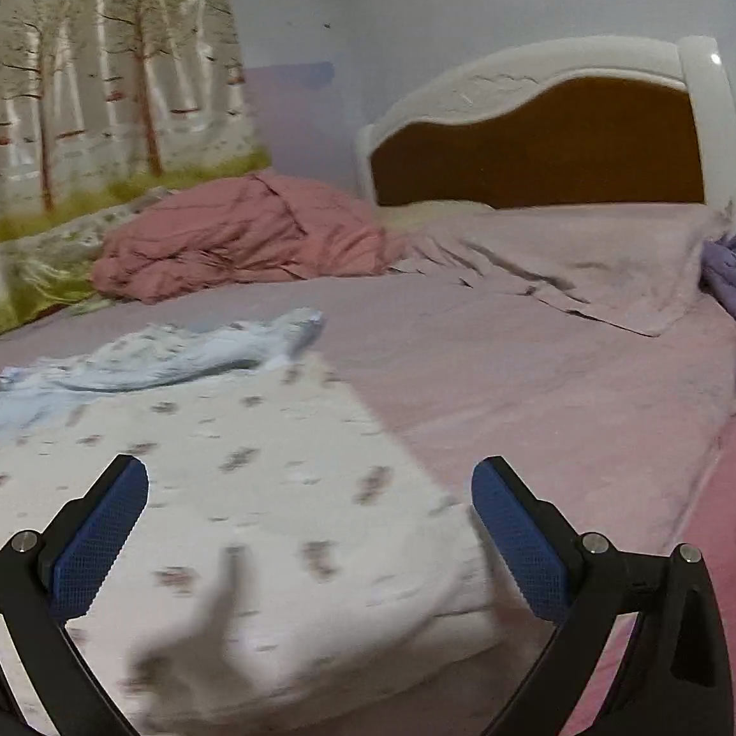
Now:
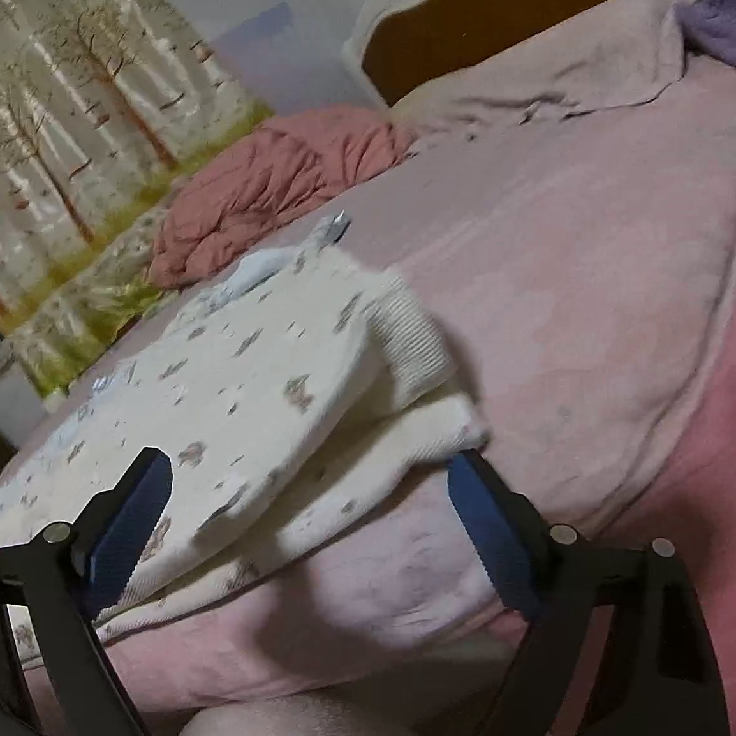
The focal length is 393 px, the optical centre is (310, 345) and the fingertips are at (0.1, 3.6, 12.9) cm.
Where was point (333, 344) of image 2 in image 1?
[357, 517]
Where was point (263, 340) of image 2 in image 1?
[261, 466]
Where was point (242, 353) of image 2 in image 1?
[234, 470]
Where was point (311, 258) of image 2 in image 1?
[310, 378]
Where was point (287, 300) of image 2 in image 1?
[287, 425]
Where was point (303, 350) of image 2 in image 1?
[318, 506]
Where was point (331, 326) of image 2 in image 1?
[351, 492]
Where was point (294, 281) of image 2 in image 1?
[290, 399]
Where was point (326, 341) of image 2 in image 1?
[346, 508]
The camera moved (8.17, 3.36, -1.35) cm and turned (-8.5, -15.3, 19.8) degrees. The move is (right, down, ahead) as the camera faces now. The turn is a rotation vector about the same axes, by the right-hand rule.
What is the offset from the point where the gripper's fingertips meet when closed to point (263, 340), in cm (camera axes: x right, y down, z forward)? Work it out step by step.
In image 1: (261, 466)
Lens distortion: small
Without the rotation = (261, 466) rotated by (8.5, 15.3, -19.8) degrees = (398, 398)
Disparity in x = 398 − 263 = 135 px
Pixels from centre = 398 − 310 = 88 px
Depth = (focal length × move right − pixels from centre × move ahead) / disparity = (393 × 8.17 − 88 × (-1.35)) / 135 = (3210.81 − (-118.8)) / 135 = 3329.61 / 135 = 24.7 cm
Right of the camera = (x − centre x) × depth / focal length = (263 − 310) × 24.7 / 393 = -3.0 cm
Down from the camera = (y − centre y) × depth / focal length = (340 − 345) × 24.7 / 393 = -0.3 cm
From the fingertips = (right, down, depth) − fingertips = (-3.0, -0.3, 24.7) − (0.1, 3.6, 12.9) = (-3.1, -3.9, 11.8) cm
Between the fingers? no
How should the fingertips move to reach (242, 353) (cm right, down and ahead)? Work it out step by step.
In image 1: (234, 470)
Lens distortion: small
Without the rotation = (234, 470) rotated by (8.5, 15.3, -19.8) degrees = (374, 409)
Disparity in x = 374 − 242 = 132 px
Pixels from centre = 374 − 310 = 64 px
Depth = (focal length × move right − pixels from centre × move ahead) / disparity = (393 × 8.17 − 64 × (-1.35)) / 132 = (3210.81 − (-86.4)) / 132 = 3297.21 / 132 = 25.0 cm
Right of the camera = (x − centre x) × depth / focal length = (242 − 310) × 25.0 / 393 = -4.3 cm
Down from the camera = (y − centre y) × depth / focal length = (353 − 345) × 25.0 / 393 = 0.5 cm
From the fingertips = (right, down, depth) − fingertips = (-4.3, 0.5, 25.0) − (0.1, 3.6, 12.9) = (-4.4, -3.1, 12.1) cm
Between the fingers? no
